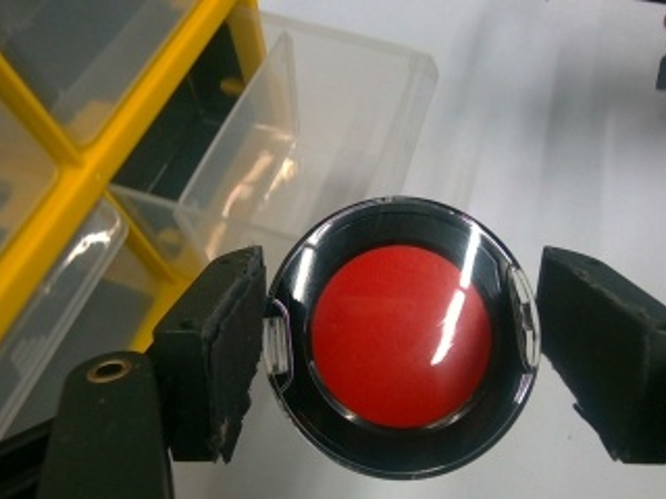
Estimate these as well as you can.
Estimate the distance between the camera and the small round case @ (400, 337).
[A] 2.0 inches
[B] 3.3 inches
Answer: B
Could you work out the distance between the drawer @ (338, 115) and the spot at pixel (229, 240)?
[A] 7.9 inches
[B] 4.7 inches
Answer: B
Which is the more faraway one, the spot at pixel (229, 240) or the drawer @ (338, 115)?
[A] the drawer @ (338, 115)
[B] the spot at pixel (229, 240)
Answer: A
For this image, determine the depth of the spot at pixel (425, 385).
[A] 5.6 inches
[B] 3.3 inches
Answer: B
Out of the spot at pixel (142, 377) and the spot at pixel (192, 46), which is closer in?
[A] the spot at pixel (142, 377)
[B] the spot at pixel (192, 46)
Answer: A
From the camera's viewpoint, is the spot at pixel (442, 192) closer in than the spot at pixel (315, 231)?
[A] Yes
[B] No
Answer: B
